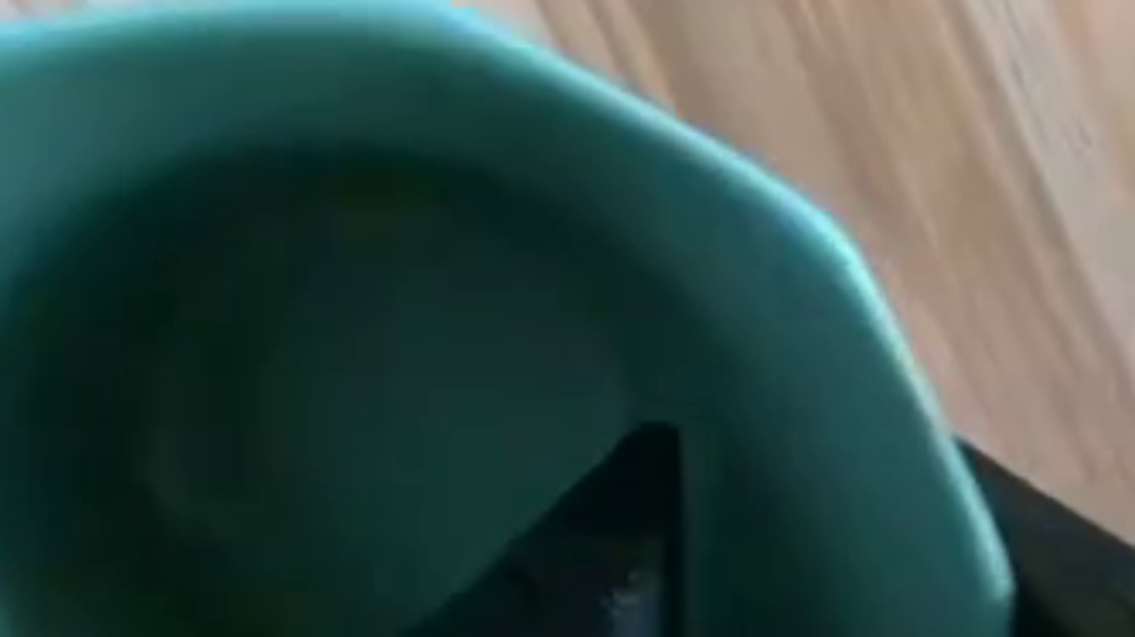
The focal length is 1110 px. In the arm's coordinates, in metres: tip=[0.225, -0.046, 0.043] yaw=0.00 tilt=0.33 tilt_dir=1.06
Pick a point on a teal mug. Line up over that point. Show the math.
Teal mug: at (148, 315)
Where the gripper would land: (796, 473)
Offset right in the picture ≈ -0.070 m
Offset up in the picture ≈ 0.013 m
Picture right, in the arm's axes = (cos(yaw), sin(yaw)) = (cos(0.00), sin(0.00)) = (1.000, 0.000)
Picture up, in the arm's axes = (-sin(yaw), cos(yaw)) = (0.000, 1.000)
Move = offset right · picture right + offset up · picture up = -0.070 · (1.000, 0.000) + 0.013 · (0.000, 1.000) = (-0.070, 0.013) m
New position = tip + move = (0.225, -0.046) + (-0.070, 0.013) = (0.155, -0.033) m
Distance to move = √((-0.070)² + 0.013²) = 0.071 m
Lined up before the move (within 0.02 m)? 0.071 ≥ 0.02, so no
